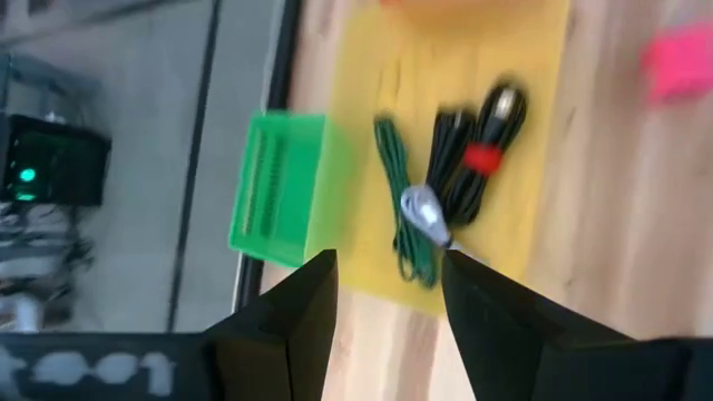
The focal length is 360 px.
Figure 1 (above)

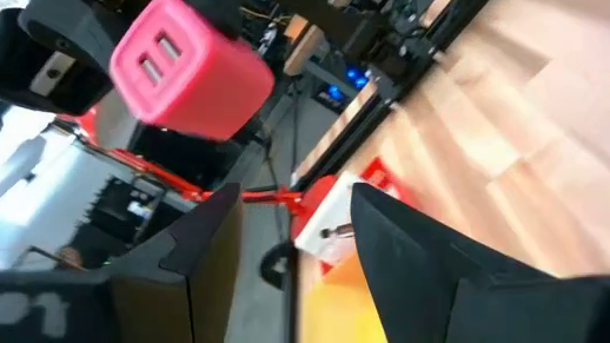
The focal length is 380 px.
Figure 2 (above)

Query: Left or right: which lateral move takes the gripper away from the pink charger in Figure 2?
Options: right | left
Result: right
